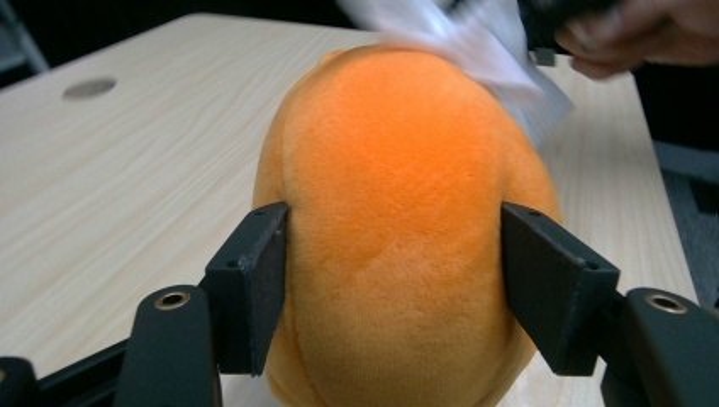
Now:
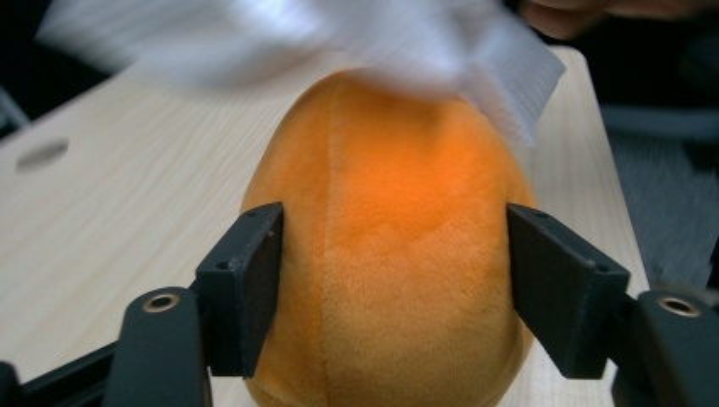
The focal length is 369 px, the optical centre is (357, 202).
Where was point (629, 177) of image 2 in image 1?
hidden
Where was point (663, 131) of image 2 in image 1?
[676, 167]
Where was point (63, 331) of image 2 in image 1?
[119, 248]
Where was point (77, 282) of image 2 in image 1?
[130, 207]
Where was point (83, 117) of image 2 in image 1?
[130, 59]
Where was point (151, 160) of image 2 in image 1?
[201, 106]
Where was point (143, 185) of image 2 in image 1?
[194, 128]
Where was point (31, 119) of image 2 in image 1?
[50, 65]
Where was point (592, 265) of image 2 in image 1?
on the gripper
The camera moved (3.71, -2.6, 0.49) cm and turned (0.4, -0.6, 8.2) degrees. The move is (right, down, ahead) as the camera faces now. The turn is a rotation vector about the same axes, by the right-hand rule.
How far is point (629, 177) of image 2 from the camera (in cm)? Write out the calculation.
Same point in image 1: hidden, so can't triangulate
Depth by eye ≈ 110.4 cm
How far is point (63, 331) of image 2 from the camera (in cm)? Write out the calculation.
Same point in image 1: (119, 248)
Lens distortion: small
Corrected for the turn = (119, 248) rotated by (-0.4, 0.6, -8.2) degrees = (133, 283)
Parallax in x = 133 - 63 = 70 px
Pixels from centre = 133 - 357 = -224 px
Depth = (focal length × move right - pixels from centre × move ahead) / parallax = (369 × 3.71 - (-224) × 0.49) / 70 = (1368.99 - (-109.76)) / 70 = 1478.75 / 70 = 21.1 cm
